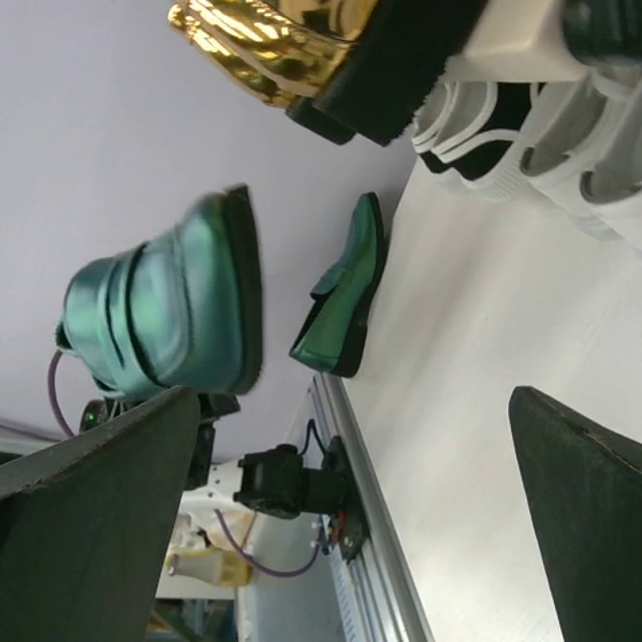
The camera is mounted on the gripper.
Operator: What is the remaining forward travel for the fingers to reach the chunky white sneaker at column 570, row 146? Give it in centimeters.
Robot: 22.4 cm
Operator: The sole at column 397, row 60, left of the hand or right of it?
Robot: Right
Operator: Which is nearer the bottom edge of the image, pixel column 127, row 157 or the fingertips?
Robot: The fingertips
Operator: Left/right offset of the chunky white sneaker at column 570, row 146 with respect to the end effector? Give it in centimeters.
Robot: 13.6 cm to the right
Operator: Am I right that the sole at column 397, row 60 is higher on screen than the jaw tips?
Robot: Yes
